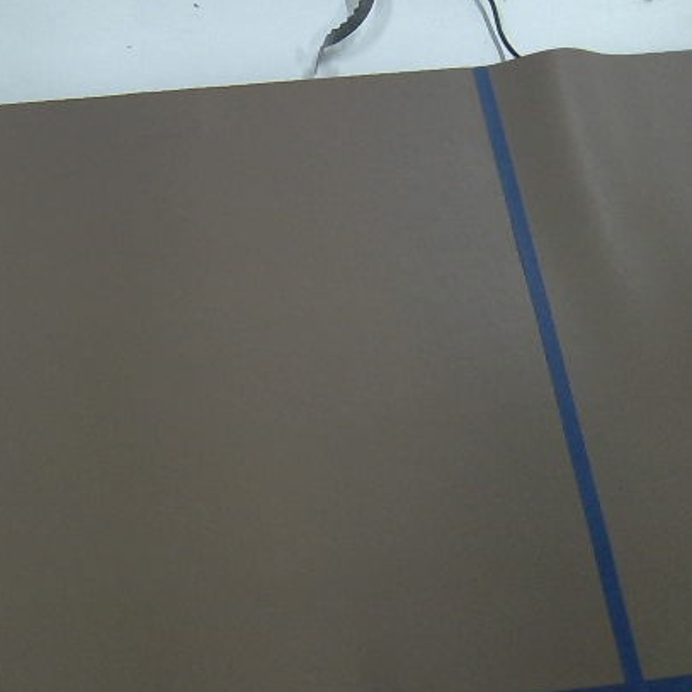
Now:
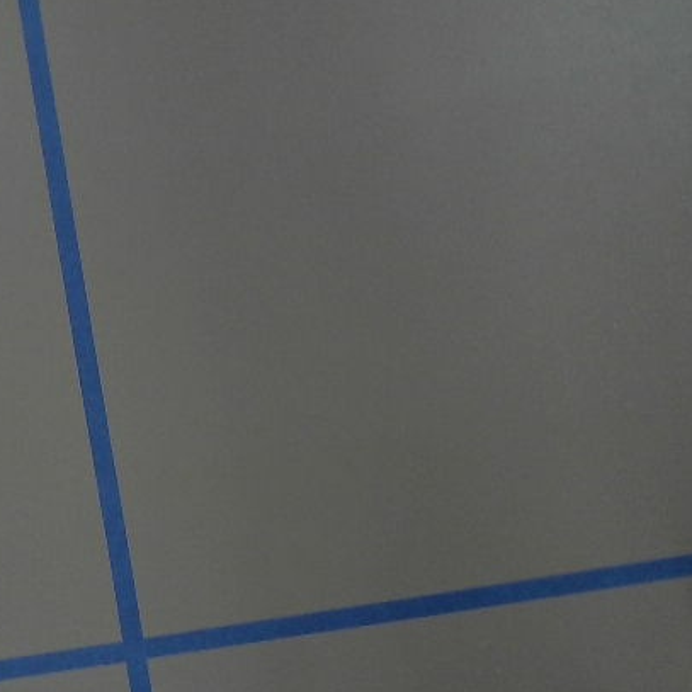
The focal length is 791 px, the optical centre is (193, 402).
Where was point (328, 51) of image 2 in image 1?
[108, 280]
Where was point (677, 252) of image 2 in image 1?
[372, 452]
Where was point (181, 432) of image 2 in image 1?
out of view
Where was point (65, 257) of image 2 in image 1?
out of view
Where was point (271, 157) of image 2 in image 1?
[54, 355]
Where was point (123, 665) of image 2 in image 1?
out of view
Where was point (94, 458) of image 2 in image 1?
out of view
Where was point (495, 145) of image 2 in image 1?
[232, 359]
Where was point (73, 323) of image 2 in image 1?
out of view
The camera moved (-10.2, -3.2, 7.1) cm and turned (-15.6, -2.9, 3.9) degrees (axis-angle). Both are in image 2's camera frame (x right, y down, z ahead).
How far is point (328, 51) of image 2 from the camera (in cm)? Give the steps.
Match in image 1: (108, 280)
Lens distortion: small
With the camera's turn undone = (108, 280) rotated by (15.6, 2.9, -3.9) degrees = (127, 50)
Disparity in x = 127 - 328 = -201 px
Pixels from centre = 127 - 193 = -66 px
Depth = (focal length · move right - pixels from centre · move ahead) / disparity = (791 · (-10.2) - (-66) · 7.1) / (-201) = (-8068.2 - (-468.6)) / (-201) = -7599.6 / (-201) = 37.8 cm
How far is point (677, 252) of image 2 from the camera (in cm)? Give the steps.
Match in image 1: (372, 452)
Lens distortion: small
With the camera's turn undone = (372, 452) rotated by (15.6, 2.9, -3.9) degrees = (415, 219)
Disparity in x = 415 - 677 = -262 px
Pixels from centre = 415 - 193 = 222 px
Depth = (focal length · move right - pixels from centre · move ahead) / disparity = (791 · (-10.2) - 222 · 7.1) / (-262) = (-8068.2 - 1576.2) / (-262) = -9644.4 / (-262) = 36.8 cm
